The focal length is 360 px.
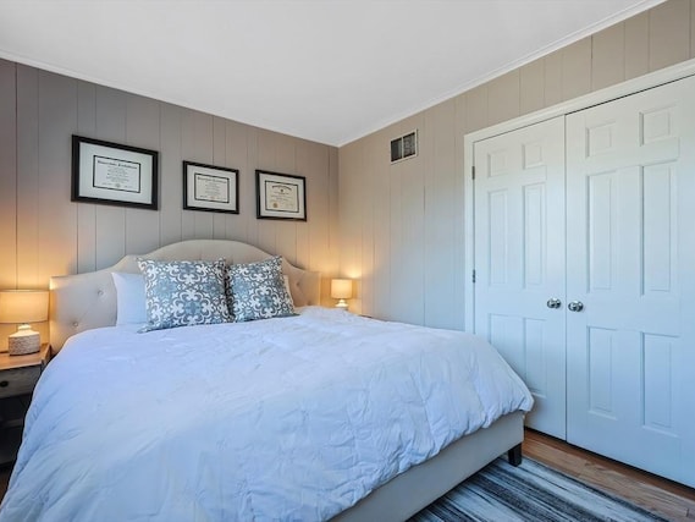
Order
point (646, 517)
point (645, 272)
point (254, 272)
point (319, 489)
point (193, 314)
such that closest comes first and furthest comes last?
point (319, 489)
point (646, 517)
point (645, 272)
point (193, 314)
point (254, 272)

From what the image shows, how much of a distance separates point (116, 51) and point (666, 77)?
3.19 metres

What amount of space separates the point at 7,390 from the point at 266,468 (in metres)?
1.90

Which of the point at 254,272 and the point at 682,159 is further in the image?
the point at 254,272

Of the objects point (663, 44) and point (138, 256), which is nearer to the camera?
point (663, 44)

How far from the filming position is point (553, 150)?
89.0 inches

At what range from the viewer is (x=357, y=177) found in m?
3.89

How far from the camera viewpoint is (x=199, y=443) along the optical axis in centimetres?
97

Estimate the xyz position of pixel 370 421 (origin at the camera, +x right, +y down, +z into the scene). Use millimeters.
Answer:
(84, 572, 1296)

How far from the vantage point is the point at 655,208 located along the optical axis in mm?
1844

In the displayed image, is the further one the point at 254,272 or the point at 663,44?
the point at 254,272

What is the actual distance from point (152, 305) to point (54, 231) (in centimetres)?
98

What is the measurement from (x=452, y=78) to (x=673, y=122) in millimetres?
1413

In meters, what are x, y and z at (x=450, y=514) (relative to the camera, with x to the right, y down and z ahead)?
(0.47, 1.15, 1.64)

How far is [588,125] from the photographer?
2105mm

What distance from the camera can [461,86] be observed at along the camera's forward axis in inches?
109

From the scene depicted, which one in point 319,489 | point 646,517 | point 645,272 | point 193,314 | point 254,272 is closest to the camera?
point 319,489

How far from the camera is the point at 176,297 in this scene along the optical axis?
2397 mm

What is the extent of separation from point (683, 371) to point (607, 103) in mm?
1491

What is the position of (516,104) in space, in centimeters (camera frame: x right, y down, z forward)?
(117, -108, 247)

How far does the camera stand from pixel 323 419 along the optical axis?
46.9 inches

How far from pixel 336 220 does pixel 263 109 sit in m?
1.40

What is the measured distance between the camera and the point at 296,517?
3.34 feet
